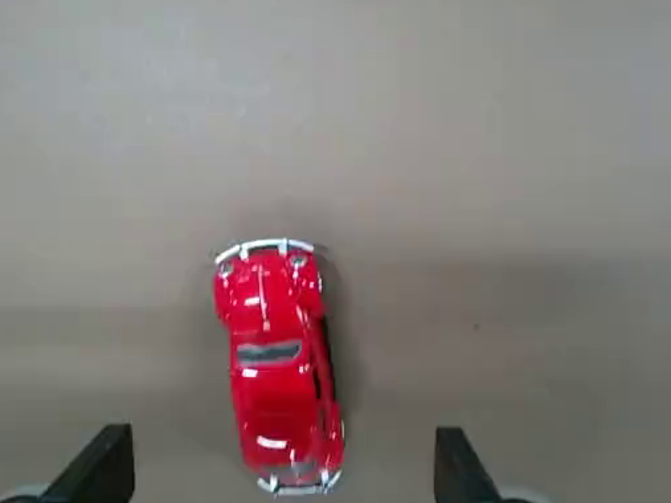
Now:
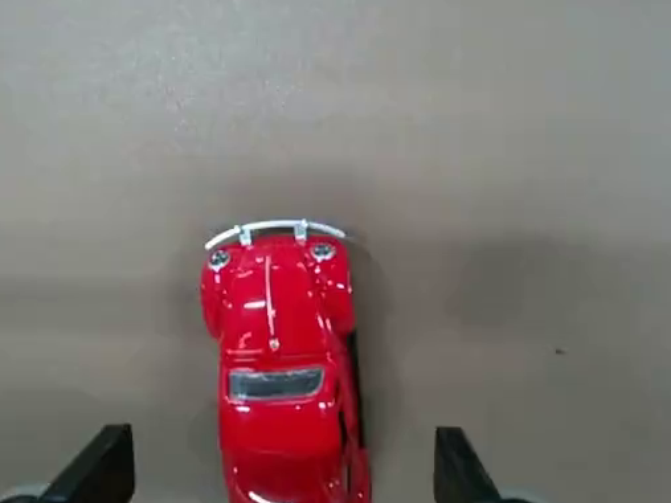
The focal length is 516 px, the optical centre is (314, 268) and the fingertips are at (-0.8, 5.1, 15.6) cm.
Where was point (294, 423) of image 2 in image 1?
[282, 380]
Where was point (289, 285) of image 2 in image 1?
[275, 286]
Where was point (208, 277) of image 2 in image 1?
[219, 282]
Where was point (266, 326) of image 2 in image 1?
[260, 315]
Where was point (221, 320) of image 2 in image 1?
[229, 313]
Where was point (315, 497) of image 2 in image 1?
[299, 434]
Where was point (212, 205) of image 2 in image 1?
[212, 230]
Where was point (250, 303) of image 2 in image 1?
[249, 300]
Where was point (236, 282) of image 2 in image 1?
[238, 285]
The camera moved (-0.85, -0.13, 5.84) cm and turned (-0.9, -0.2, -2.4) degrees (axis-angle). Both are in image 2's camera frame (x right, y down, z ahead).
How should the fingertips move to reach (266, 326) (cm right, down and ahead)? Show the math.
In image 1: (260, 315)
Lens distortion: small
With the camera's turn undone = (260, 315) rotated by (0.9, 0.2, 2.4) degrees = (260, 305)
Parallax in y = 305 − 326 = -21 px
Pixels from centre = 305 − 268 = 37 px
Depth = (focal length × move down − pixels from centre × move ahead) / parallax = (516 × (-0.13) − 37 × 5.84) / (-21) = (-67.08 − 216.08) / (-21) = -283.16 / (-21) = 13.5 cm
Right of the camera = (x − centre x) × depth / focal length = (266 − 314) × 13.5 / 516 = -1.3 cm
Down from the camera = (y − centre y) × depth / focal length = (326 − 268) × 13.5 / 516 = 1.5 cm
From the fingertips = (right, down, depth) − fingertips = (-1.3, 1.5, 13.5) − (-0.8, 5.1, 15.6) = (-0.5, -3.6, -2.1) cm
If I closed now, would that point be between the fingertips? no
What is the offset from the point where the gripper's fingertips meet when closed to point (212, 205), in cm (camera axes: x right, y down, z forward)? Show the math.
In image 1: (212, 230)
Lens distortion: small
With the camera's turn undone = (212, 230) rotated by (0.9, 0.2, 2.4) degrees = (216, 218)
Parallax in y = 218 − 205 = 13 px
Pixels from centre = 218 − 268 = -50 px
Depth = (focal length × move down − pixels from centre × move ahead) / parallax = (516 × (-0.13) − (-50) × 5.84) / 13 = (-67.08 − (-292)) / 13 = 224.92 / 13 = 17.3 cm
Right of the camera = (x − centre x) × depth / focal length = (212 − 314) × 17.3 / 516 = -3.4 cm
Down from the camera = (y − centre y) × depth / focal length = (205 − 268) × 17.3 / 516 = -2.1 cm
From the fingertips = (right, down, depth) − fingertips = (-3.4, -2.1, 17.3) − (-0.8, 5.1, 15.6) = (-2.6, -7.2, 1.7) cm
If I closed now, would that point be between the fingertips? no
